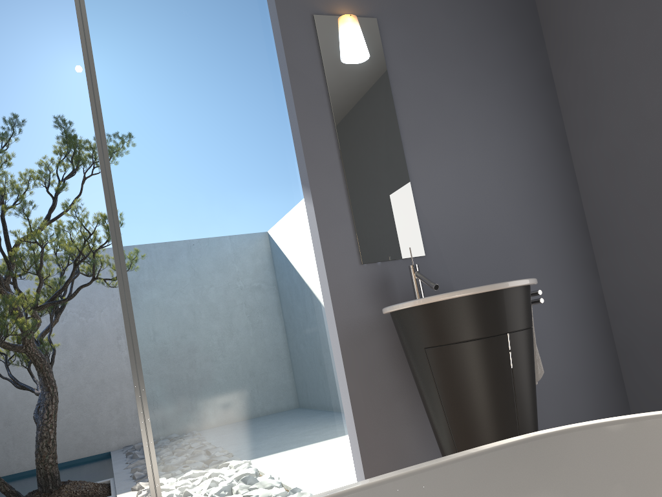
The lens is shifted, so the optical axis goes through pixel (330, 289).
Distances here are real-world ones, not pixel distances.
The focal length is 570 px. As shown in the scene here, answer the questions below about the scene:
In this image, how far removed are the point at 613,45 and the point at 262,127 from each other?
1897 millimetres

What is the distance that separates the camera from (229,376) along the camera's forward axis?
2534 mm

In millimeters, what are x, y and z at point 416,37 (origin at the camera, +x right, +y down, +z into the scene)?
(455, -1348, 3060)

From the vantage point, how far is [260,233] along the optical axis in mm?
2690

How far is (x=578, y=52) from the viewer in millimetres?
3208

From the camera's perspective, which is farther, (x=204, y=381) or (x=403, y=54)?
(x=403, y=54)

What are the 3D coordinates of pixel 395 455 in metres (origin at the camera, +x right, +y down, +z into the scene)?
(0.30, 0.77, 2.64)

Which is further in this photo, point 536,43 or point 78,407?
point 78,407

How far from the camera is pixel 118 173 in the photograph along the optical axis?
2492 millimetres

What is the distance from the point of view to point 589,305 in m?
3.22

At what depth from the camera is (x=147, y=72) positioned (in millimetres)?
2608

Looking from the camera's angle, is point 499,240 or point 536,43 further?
point 536,43

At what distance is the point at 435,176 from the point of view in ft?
9.74

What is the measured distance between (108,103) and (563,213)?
2.45 meters

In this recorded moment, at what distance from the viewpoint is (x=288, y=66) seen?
2749mm

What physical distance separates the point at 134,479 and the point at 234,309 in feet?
10.8

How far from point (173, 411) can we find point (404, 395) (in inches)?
41.5

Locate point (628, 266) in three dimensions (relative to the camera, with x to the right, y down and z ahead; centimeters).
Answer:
(161, -13, 310)

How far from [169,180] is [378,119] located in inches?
42.4

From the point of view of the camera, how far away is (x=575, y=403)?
3079 mm

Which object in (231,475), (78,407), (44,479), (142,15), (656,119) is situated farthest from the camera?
(78,407)

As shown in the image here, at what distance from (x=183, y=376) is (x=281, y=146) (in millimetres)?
1194

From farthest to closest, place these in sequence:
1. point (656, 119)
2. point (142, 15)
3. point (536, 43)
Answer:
1. point (536, 43)
2. point (656, 119)
3. point (142, 15)
